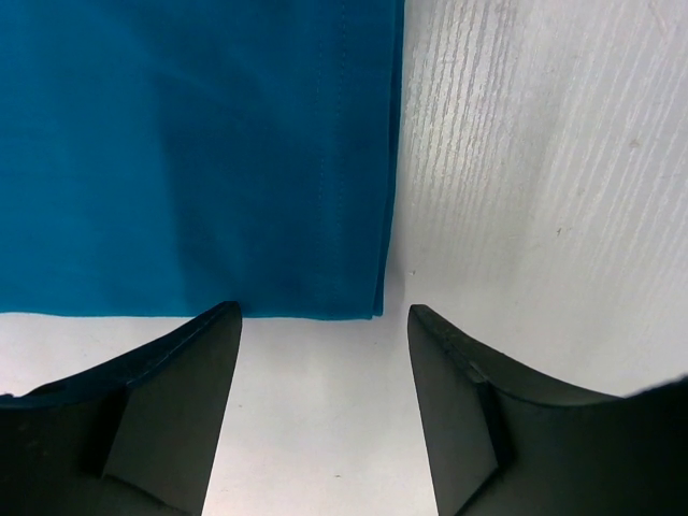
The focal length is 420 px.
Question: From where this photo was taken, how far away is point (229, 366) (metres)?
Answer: 0.14 metres.

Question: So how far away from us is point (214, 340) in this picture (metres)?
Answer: Maybe 0.12 metres.

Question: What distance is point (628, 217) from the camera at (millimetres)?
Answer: 148 millimetres from the camera.

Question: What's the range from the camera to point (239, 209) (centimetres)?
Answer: Approximately 14 centimetres.

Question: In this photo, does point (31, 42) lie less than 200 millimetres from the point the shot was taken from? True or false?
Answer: True.

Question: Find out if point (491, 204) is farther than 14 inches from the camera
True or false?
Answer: False.

